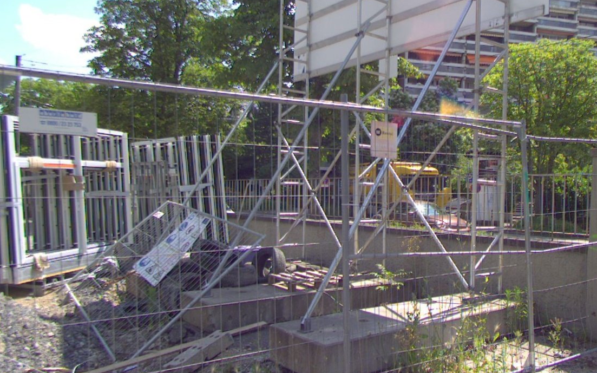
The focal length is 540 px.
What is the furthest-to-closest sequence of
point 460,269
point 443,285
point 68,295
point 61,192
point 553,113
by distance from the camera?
point 553,113 > point 61,192 > point 68,295 > point 443,285 > point 460,269

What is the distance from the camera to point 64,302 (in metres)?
7.45

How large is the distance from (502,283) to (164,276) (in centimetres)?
408

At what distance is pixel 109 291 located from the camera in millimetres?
7653

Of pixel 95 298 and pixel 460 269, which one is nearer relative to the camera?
pixel 460 269

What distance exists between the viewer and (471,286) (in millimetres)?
6600

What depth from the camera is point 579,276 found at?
5438 mm

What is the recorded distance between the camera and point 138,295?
7622mm

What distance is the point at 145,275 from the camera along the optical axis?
694 cm

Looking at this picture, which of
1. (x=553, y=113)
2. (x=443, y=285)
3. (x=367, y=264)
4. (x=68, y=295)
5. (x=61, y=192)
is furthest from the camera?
(x=553, y=113)

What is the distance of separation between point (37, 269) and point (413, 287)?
5.47 metres

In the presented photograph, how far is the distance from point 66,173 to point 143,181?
256 cm

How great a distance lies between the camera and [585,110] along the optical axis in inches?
1023

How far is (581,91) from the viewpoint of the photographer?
28279 millimetres

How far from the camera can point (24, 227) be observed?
815cm

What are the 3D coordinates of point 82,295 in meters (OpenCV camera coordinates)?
(-2.94, 1.46, 7.79)

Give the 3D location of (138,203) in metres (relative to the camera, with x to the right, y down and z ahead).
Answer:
(-3.35, 0.35, 11.93)

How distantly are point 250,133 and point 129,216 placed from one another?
56434 millimetres

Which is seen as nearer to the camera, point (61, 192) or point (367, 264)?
point (367, 264)

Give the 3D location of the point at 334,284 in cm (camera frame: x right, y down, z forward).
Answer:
(46, 118, 669)

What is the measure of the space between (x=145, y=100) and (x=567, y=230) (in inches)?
898

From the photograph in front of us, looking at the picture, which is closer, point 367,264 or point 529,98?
point 367,264

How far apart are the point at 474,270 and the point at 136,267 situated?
14.1ft
